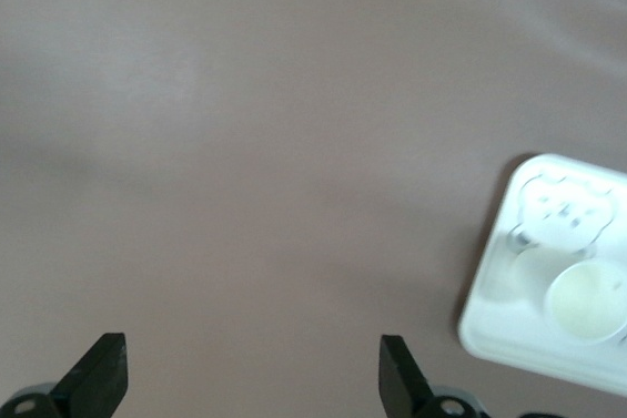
Operator: How far am I from the white cup at [588, 298], measured at the fingertips?
A: 0.351 m
B: 0.669 m
Robot: A
